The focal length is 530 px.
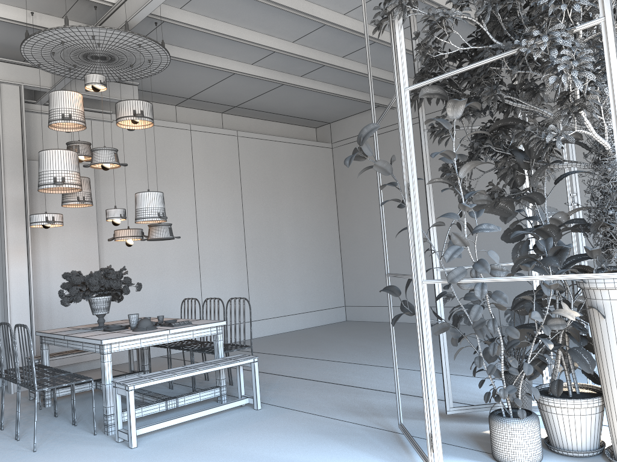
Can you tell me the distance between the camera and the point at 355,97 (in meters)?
9.55

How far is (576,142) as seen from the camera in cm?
340

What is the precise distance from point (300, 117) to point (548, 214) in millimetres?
7734

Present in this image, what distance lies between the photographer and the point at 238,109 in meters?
10.2

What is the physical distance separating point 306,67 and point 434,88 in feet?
19.0

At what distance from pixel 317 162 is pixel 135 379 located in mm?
7741

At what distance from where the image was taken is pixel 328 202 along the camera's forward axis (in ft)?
37.6

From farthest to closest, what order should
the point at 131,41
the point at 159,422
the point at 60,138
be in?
the point at 60,138, the point at 131,41, the point at 159,422

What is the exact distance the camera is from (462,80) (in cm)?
376

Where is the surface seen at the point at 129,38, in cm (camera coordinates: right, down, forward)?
(-179, -192, 532)

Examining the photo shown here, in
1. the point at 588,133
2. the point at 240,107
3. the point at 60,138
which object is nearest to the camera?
the point at 588,133

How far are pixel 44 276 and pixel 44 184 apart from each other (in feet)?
8.31

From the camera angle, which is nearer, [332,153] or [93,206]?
[93,206]

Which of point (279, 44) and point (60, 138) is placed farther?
point (60, 138)

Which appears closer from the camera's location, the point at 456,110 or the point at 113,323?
the point at 456,110

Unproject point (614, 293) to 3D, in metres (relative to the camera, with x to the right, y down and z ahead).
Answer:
(1.69, 0.34, 2.95)

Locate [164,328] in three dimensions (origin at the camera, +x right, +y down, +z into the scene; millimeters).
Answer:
(-1343, 909, 4993)

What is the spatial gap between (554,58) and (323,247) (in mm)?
8876

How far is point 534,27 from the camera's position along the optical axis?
2.43 meters

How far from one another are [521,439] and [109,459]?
2.79m

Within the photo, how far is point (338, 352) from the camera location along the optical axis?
7596mm

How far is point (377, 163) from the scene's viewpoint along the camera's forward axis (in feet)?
10.8

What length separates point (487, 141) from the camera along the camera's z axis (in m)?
3.62
